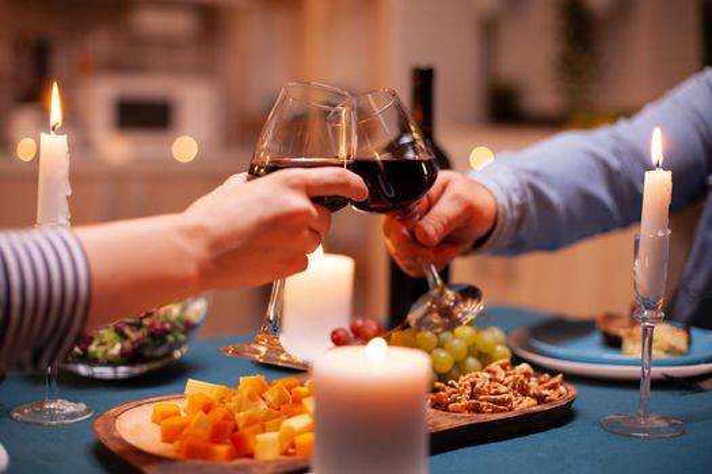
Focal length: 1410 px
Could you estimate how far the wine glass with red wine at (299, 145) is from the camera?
Around 113.0 cm
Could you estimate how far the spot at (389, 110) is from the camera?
Around 122.7 cm
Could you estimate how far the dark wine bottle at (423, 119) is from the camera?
Around 152.8 cm
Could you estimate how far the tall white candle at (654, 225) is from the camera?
Around 114.7 cm
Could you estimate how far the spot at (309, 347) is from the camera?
Around 140.3 cm
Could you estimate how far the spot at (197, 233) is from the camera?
Around 101.5 cm
